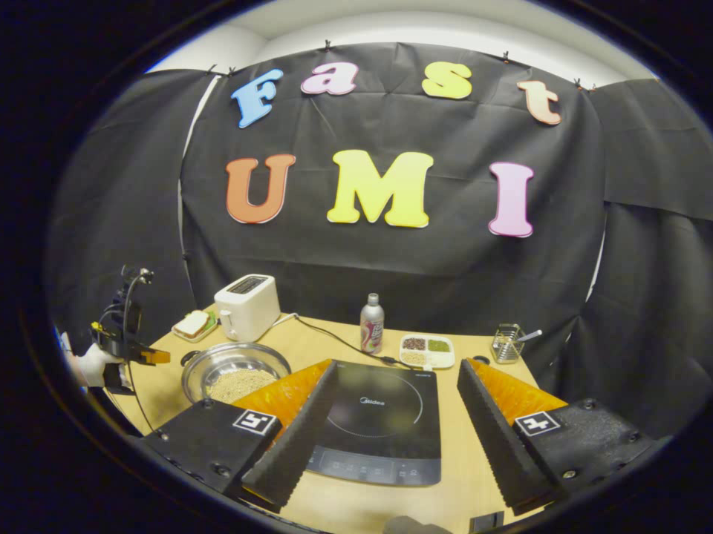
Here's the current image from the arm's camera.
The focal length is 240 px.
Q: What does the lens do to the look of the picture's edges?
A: Fisheye distortion with dark, rounded edges
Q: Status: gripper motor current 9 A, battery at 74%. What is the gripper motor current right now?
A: The gripper motor current is 9 A.
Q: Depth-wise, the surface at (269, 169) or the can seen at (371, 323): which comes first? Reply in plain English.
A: The can seen at (371, 323), by the look of it.
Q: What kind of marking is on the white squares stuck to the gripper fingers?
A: Black-and-white fiducial marker patterns
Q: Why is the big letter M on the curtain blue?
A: It isn't blue; the M is yellow.
